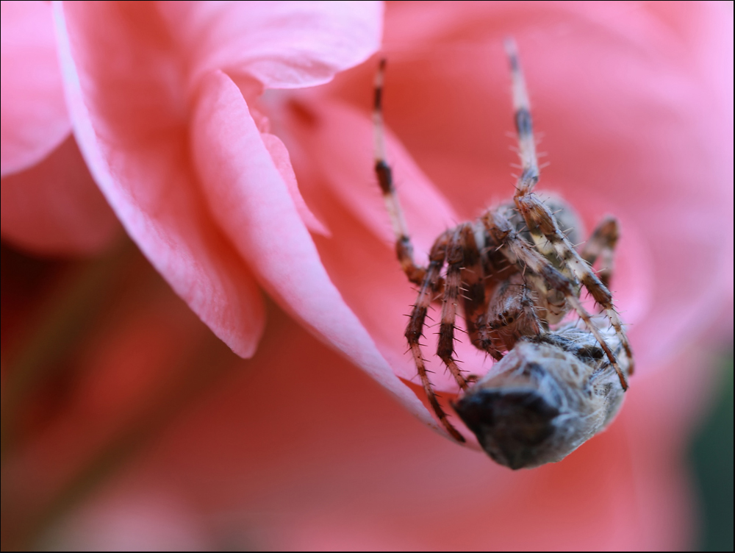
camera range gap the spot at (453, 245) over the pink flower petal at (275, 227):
2.8 cm
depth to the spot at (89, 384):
9.2 cm
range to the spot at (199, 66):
7.4 cm
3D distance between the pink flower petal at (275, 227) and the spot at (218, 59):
1.3 cm
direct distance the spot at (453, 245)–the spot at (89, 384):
3.1 cm
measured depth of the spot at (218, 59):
7.2 cm
